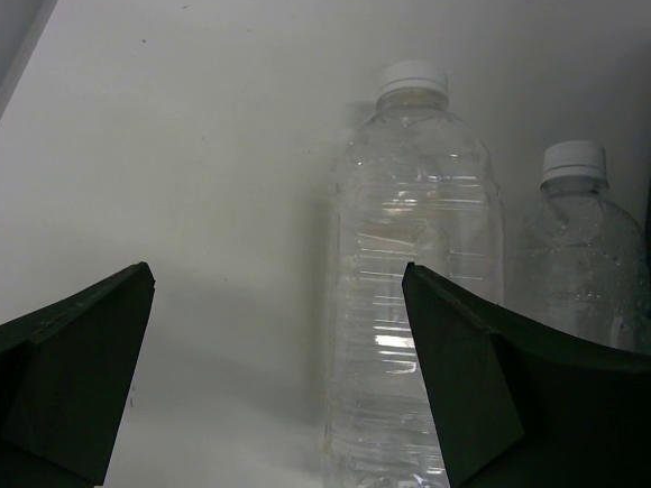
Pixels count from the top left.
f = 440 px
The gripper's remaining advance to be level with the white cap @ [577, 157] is 0.09 m.
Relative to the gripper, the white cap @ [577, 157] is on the right.
